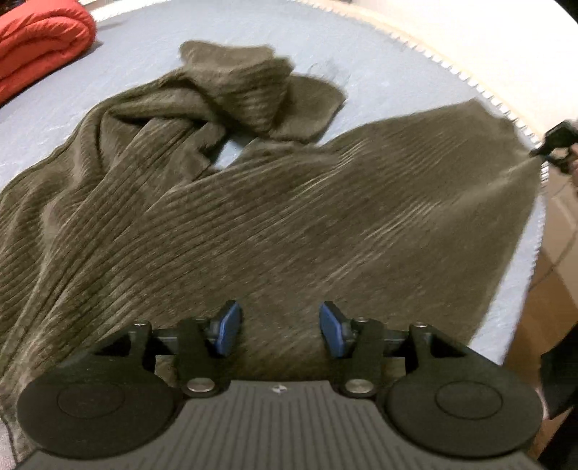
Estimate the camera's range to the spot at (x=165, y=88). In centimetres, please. About 24.5 centimetres.
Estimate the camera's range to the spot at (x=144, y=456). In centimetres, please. About 3.5 centimetres.
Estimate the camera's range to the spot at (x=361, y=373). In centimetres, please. About 6.7 centimetres.
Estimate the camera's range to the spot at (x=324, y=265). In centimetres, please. About 19.3 centimetres.
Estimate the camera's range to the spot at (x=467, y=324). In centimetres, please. About 18.9 centimetres.
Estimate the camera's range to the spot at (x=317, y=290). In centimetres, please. About 18.3 centimetres.
